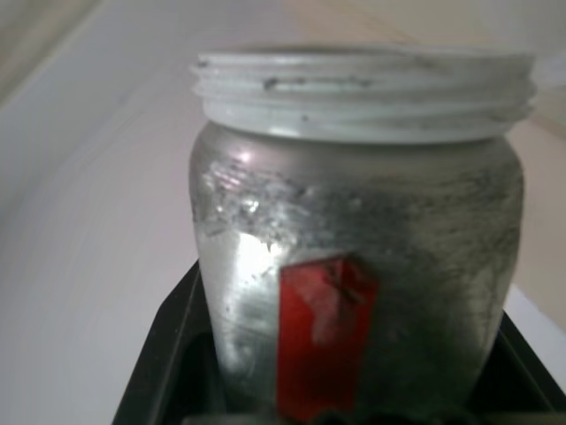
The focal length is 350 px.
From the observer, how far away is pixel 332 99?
2.15 inches

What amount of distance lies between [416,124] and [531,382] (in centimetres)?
4.9

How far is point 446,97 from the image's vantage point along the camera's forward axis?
6.4 cm

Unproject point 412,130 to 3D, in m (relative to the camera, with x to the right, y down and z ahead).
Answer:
(0.022, -0.014, 0.059)

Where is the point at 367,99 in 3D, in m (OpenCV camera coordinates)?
(0.013, -0.019, 0.055)

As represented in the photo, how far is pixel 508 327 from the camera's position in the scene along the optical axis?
6.7cm

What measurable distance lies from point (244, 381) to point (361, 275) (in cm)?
2.7

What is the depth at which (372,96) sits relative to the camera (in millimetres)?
55

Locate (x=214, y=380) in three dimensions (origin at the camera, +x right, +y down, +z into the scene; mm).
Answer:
(-13, 30, 62)

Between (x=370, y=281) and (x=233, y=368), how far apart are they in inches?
1.11

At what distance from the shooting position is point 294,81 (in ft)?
0.177

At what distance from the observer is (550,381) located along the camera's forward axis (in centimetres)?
6.0

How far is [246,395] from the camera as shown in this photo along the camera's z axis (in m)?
0.060

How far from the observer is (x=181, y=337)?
60 millimetres

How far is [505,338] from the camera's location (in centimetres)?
6.5

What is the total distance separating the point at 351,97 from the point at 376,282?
3.0cm
